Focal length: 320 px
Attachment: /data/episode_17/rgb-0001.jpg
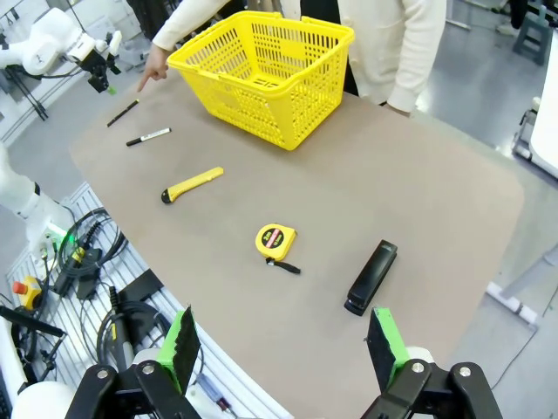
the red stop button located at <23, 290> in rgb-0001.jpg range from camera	69.4 centimetres
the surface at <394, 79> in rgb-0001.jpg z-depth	76.1 centimetres
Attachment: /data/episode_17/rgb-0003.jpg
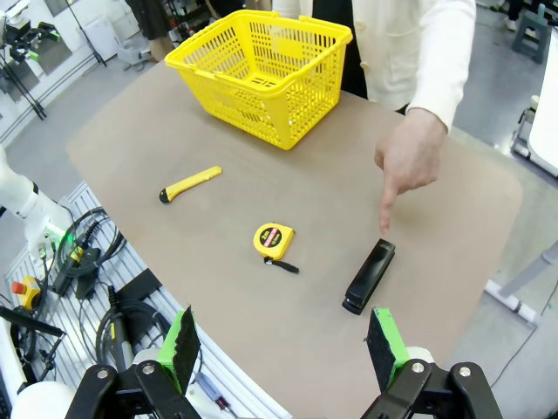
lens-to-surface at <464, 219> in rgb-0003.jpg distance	49.5 centimetres
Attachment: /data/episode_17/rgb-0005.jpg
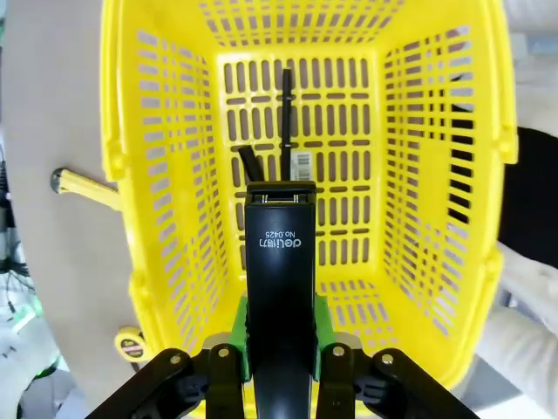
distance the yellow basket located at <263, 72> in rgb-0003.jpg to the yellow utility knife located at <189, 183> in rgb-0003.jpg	38.3 centimetres
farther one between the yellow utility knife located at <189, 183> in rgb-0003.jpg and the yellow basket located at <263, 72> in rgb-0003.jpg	the yellow basket
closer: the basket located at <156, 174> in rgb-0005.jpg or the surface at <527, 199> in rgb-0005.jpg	the basket located at <156, 174> in rgb-0005.jpg
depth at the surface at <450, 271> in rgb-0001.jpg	45.9 centimetres
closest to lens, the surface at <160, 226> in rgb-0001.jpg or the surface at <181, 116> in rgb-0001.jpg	the surface at <160, 226> in rgb-0001.jpg
